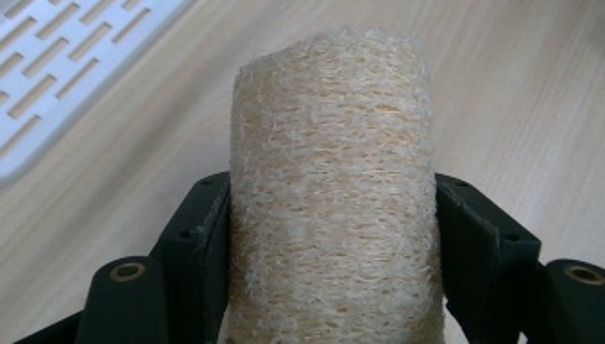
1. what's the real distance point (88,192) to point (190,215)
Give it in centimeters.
8.9
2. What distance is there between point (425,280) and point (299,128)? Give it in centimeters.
3.4
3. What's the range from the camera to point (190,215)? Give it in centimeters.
7.2
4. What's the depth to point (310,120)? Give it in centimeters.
6.7
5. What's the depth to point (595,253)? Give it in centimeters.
14.7
